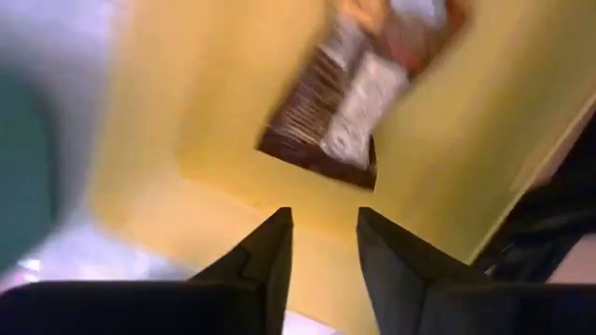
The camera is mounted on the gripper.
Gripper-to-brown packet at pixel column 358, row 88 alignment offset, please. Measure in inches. 0.9 right / 1.6 up
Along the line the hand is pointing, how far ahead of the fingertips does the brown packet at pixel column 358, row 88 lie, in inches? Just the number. 3.2
